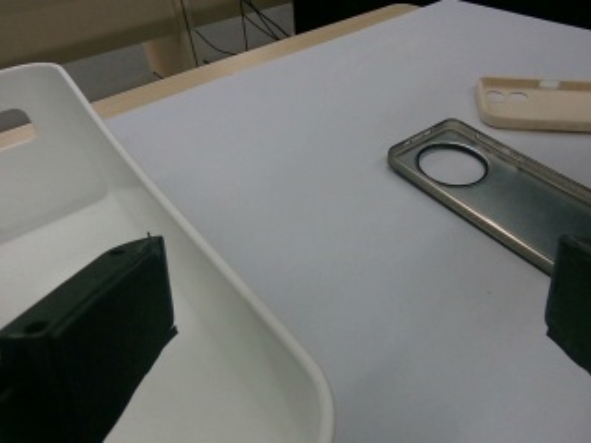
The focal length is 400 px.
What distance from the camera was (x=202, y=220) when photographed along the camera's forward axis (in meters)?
0.280

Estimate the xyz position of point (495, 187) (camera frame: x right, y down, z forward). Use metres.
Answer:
(0.145, -0.025, 0.278)

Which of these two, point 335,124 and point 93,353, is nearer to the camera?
point 93,353

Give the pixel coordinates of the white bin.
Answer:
(241, 314)

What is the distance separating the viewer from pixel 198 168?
325 millimetres

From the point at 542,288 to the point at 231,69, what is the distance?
442 millimetres

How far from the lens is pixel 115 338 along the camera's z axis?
7.4cm

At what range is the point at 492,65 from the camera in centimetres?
42.5

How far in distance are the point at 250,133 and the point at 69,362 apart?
12.28 inches

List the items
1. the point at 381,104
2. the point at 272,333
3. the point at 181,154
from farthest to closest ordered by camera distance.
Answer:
1. the point at 381,104
2. the point at 181,154
3. the point at 272,333

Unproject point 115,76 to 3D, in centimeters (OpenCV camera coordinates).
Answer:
(-94.0, -76.3, 217.7)

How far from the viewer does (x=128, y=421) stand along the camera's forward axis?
18.3cm

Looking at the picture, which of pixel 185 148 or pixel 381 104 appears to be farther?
pixel 381 104

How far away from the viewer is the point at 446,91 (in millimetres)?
391

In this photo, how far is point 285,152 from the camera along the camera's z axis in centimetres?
33.4

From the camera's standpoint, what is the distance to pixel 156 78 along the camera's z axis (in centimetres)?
209.9

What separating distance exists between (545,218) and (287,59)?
34.2 cm

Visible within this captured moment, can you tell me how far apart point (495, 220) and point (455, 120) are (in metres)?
0.123
